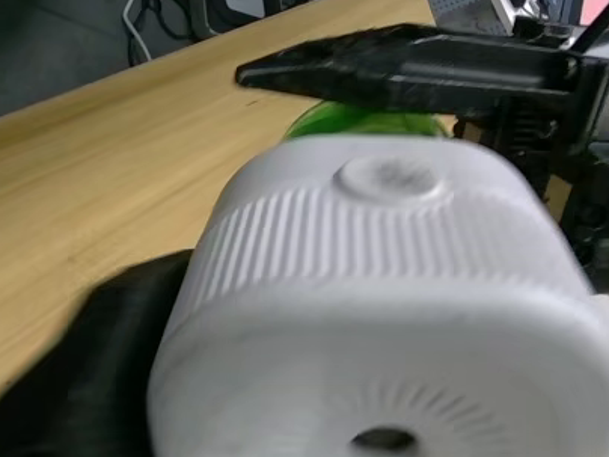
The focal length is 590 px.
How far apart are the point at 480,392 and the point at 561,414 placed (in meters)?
0.010

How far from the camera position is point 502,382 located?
0.210ft

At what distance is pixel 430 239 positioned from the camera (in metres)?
0.068

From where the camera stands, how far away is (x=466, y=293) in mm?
62

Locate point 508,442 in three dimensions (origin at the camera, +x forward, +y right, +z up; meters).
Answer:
(0.070, 0.025, -0.026)

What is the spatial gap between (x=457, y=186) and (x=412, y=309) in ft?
0.067

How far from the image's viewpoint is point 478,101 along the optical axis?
4.77 inches

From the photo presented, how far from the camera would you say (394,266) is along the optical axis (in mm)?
65

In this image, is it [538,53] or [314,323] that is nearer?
[314,323]

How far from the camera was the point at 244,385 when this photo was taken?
0.066 metres

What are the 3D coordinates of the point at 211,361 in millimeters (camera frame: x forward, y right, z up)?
(64, -10, -14)

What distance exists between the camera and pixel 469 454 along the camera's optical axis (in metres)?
0.072

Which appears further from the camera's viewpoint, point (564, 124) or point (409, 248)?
point (564, 124)

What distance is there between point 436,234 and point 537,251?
1.2 cm

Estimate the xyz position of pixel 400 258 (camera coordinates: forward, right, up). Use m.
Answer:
(0.066, 0.011, -0.003)

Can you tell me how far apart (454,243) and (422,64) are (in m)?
0.059

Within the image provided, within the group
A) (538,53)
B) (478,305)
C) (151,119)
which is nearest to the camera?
(478,305)

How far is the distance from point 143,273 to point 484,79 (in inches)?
3.17

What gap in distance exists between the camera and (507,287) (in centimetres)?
6.1

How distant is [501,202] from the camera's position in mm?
73

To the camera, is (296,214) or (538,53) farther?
(538,53)

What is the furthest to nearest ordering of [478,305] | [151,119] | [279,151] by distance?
[151,119] > [279,151] > [478,305]
